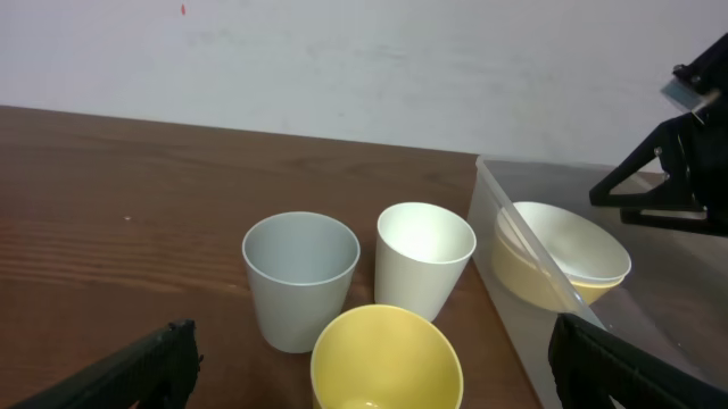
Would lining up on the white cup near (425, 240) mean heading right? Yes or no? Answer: Yes.
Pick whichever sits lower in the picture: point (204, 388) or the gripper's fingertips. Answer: Point (204, 388).
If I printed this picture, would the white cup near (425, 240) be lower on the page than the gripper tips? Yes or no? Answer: No.
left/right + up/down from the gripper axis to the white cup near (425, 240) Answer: Right by 5.1 cm; down by 9.7 cm.
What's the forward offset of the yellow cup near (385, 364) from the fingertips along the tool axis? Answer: 9.0 cm.
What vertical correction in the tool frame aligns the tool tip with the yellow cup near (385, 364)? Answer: Down by 11.5 cm.
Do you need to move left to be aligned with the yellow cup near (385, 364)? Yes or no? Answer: No.
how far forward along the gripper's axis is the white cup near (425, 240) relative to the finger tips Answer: 20.5 cm.
